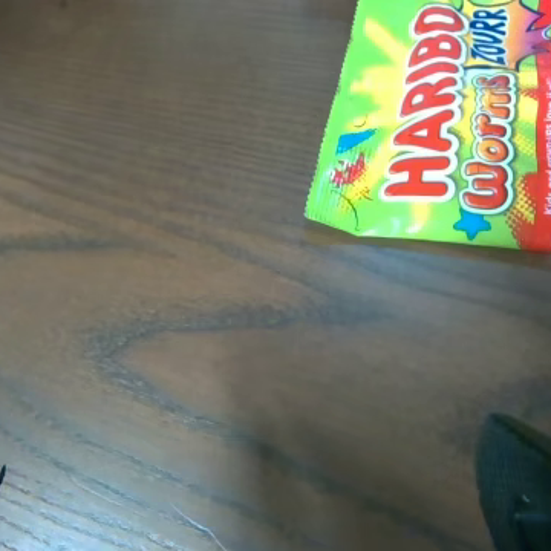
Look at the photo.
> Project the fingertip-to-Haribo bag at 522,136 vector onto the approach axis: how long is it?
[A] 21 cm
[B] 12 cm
B
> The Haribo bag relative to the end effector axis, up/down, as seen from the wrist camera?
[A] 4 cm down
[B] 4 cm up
B
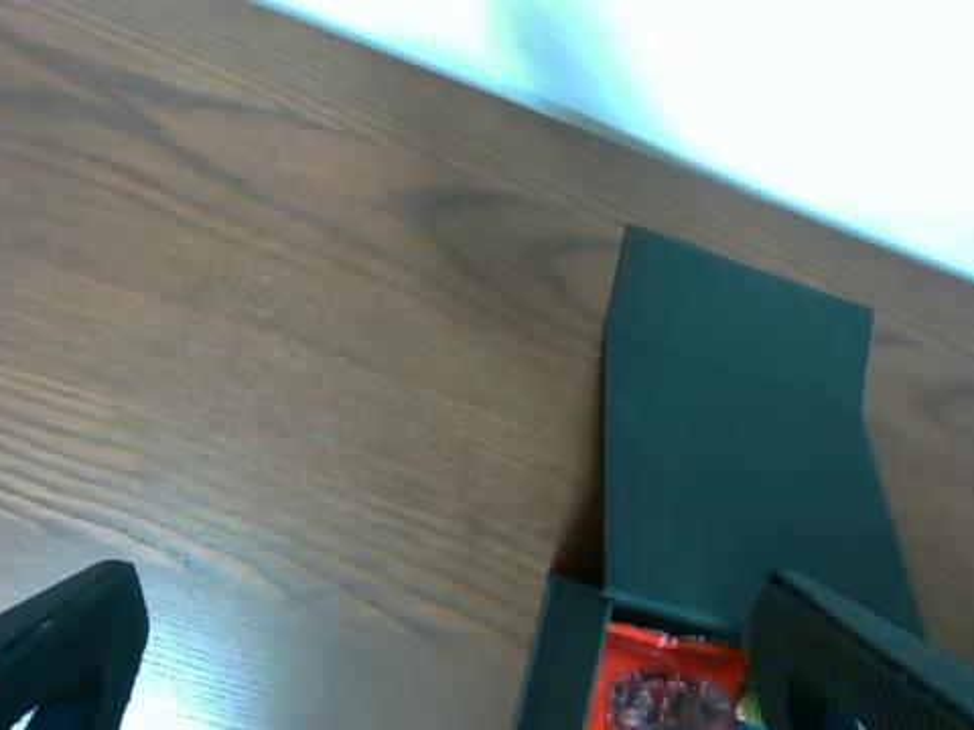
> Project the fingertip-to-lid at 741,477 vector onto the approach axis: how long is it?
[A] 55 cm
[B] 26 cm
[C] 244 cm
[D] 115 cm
B
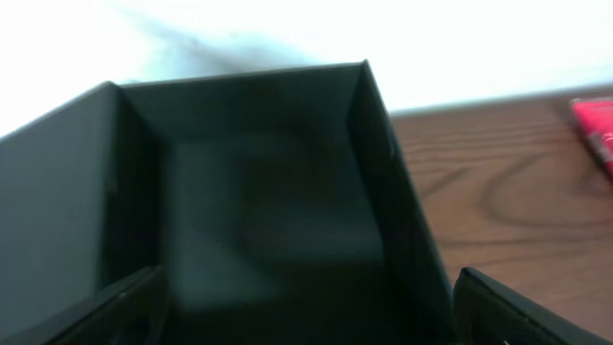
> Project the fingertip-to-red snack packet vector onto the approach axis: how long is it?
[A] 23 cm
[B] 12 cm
A
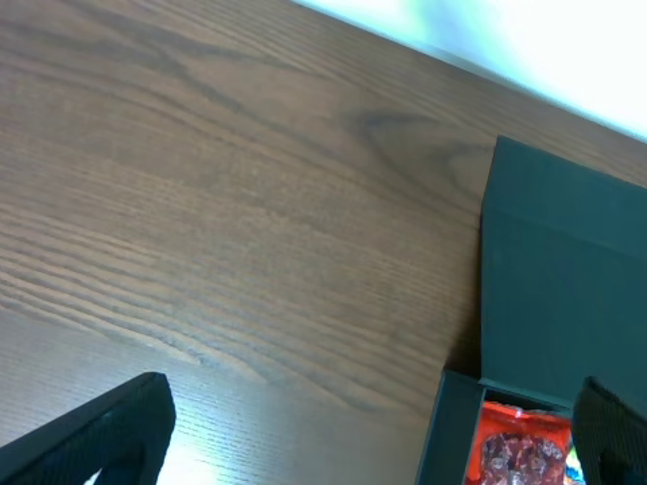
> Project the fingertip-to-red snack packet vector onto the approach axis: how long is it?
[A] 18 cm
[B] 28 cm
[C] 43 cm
A
